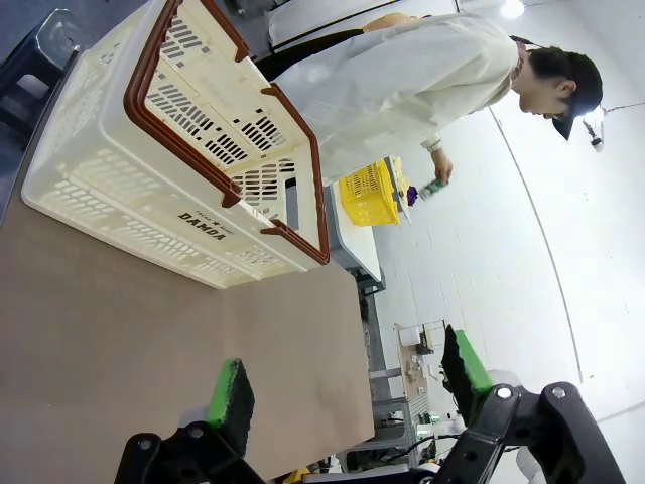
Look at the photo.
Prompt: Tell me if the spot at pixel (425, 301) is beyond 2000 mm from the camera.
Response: Yes.

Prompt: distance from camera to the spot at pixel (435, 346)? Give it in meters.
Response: Looks like 3.12 m.

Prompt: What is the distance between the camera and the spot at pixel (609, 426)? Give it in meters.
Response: About 2.92 m from the camera.

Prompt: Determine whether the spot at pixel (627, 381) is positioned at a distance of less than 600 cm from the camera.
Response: Yes.

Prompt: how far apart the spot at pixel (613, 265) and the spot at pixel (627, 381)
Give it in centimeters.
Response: Around 141 cm, point to point.

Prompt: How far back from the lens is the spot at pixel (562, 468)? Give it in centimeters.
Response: 7 cm.

